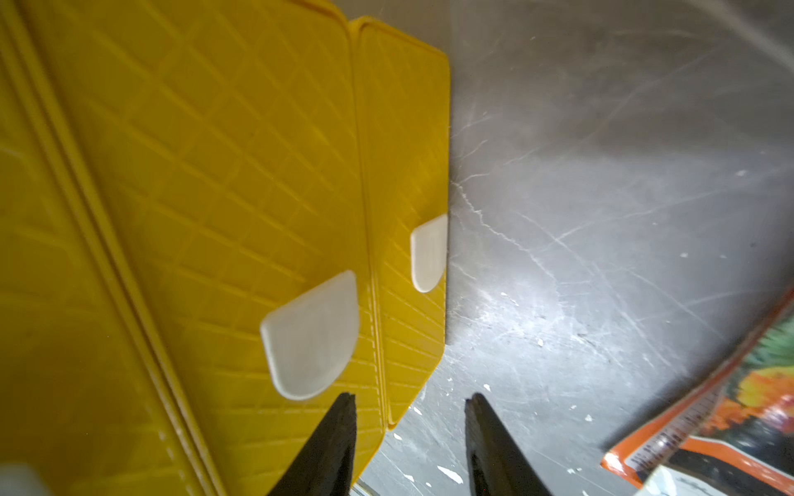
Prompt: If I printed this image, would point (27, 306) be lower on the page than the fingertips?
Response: no

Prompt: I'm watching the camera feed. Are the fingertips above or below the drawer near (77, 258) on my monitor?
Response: below

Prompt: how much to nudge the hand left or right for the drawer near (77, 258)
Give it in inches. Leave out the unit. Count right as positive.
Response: -2.4

